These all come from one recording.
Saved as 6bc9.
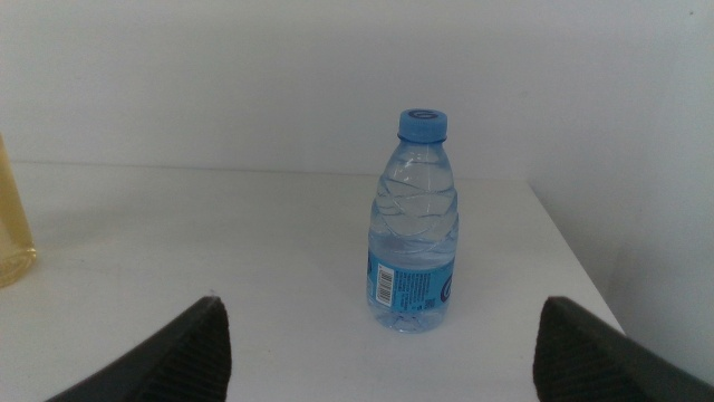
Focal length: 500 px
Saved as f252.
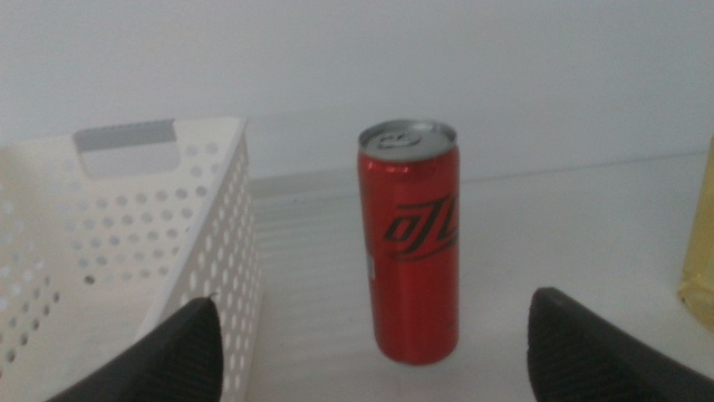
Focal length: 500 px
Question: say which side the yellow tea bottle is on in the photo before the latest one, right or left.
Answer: left

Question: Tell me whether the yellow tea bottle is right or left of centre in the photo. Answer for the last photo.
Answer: right

